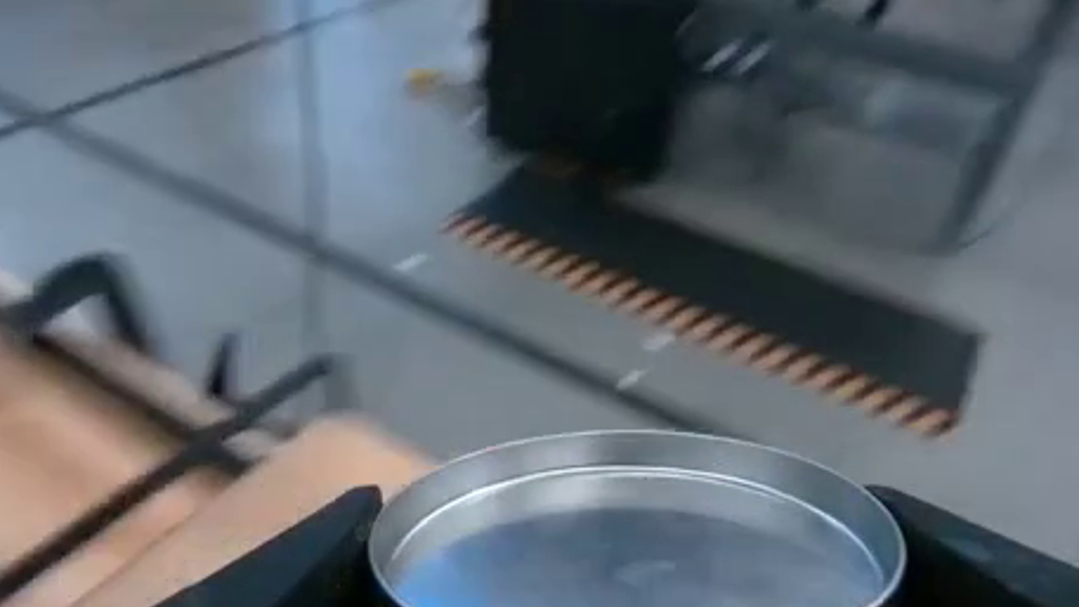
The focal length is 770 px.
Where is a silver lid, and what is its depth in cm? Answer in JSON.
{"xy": [633, 549], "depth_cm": 10.0}
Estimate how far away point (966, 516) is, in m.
1.667
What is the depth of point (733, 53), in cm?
265.0
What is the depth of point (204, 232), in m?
2.185
